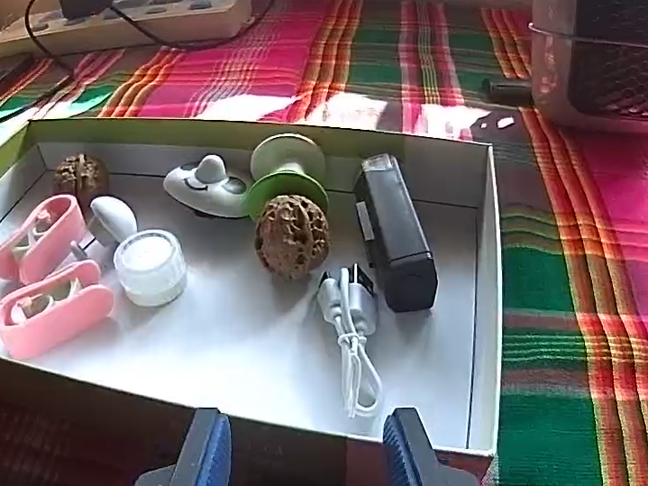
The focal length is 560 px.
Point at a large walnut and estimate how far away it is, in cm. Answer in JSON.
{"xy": [292, 232], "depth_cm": 20.5}
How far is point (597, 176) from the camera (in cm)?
26.7
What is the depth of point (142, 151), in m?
0.268
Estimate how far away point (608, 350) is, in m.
0.185
